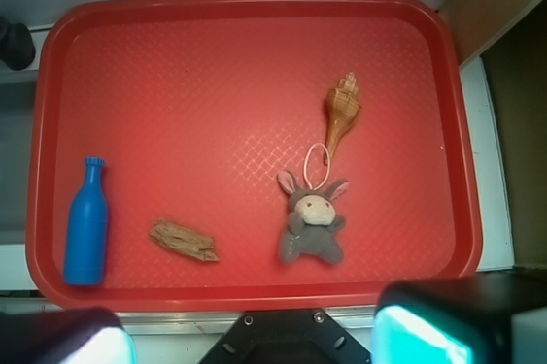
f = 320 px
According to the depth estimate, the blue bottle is 27 cm from the camera.
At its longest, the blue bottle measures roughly 11 cm.
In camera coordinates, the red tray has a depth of 32 cm.
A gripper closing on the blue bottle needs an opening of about 3 cm.
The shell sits 30 cm from the camera.
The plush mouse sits 28 cm from the camera.
